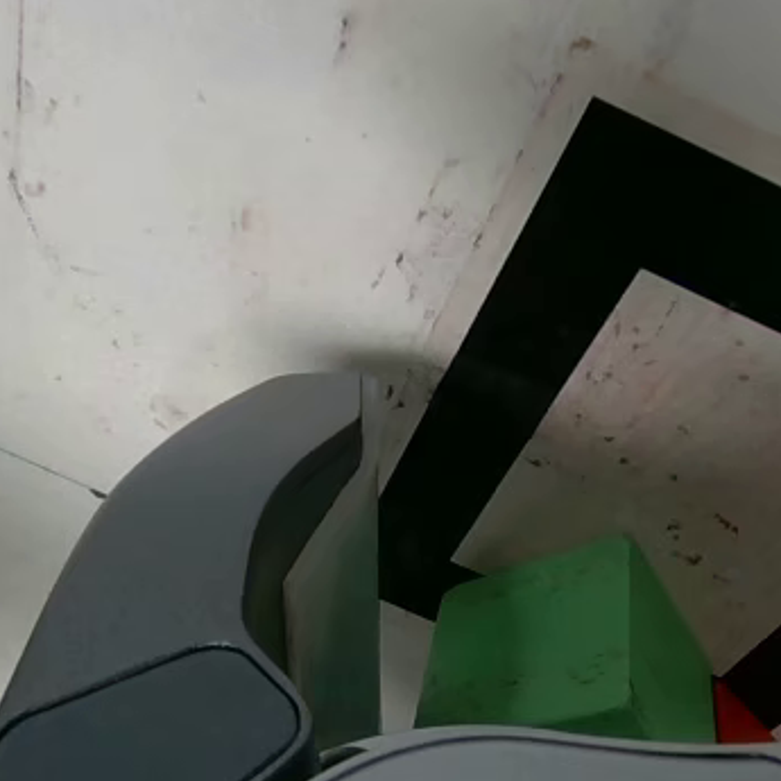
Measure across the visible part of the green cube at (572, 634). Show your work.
True size ≈ 5.2 cm
Edges: (434, 625), (699, 643)
Size in pixels = sqrt((699 - 434)^2 + (643 - 625)^2) = 266 px
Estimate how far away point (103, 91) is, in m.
0.131
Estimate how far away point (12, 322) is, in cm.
16.3
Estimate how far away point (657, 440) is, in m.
0.149
